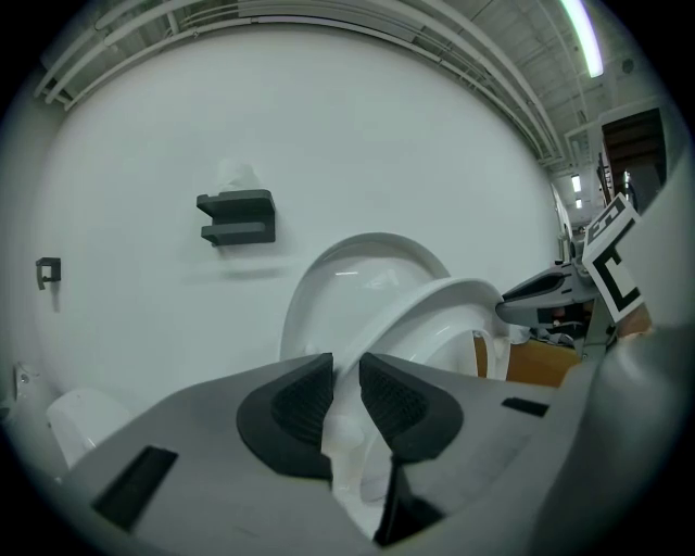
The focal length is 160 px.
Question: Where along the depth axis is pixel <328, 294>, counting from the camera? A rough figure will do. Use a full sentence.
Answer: By my estimate, pixel <328, 294> is 10 in from the camera.

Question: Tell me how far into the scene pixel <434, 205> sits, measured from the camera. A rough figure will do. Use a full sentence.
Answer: Pixel <434, 205> has a depth from the camera of 21 in.

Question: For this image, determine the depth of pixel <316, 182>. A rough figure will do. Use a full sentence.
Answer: Along the camera's viewing axis, pixel <316, 182> is 17 in out.

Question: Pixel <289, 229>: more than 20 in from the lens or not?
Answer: no

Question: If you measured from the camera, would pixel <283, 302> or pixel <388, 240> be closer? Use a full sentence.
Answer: Comparing pixel <283, 302> with pixel <388, 240>, the nearer to the camera is pixel <388, 240>.

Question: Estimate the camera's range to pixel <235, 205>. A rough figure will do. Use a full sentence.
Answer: The camera is separated from pixel <235, 205> by 12 in.

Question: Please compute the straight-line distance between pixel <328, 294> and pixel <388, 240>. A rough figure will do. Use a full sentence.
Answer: distance from pixel <328, 294> to pixel <388, 240> is roughly 5 in

